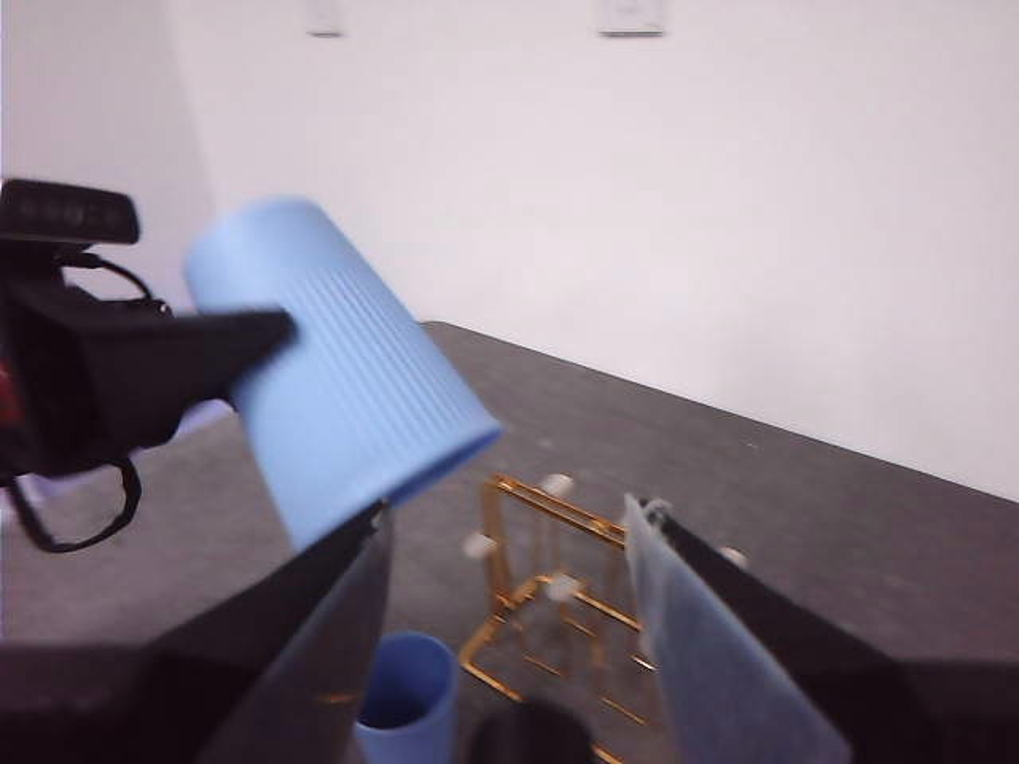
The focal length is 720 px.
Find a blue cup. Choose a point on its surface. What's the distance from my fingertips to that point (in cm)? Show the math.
Where the fingertips would meet: at (521, 518), depth ≈ 13.4 cm
Blue cup: at (359, 414), depth ≈ 28.0 cm
Forward = object depth - fingertip depth = 28.0 - 13.4 = 14.6 cm
Right of the fingertips ≈ -6.4 cm
Down from the fingertips ≈ -1.2 cm
Total distance = √(forward² + right² + down²) = √(14.6² + (-6.4)² + (-1.2)²) = 16.0 cm
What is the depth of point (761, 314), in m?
0.876
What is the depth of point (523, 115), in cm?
94.9
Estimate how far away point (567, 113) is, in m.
0.910
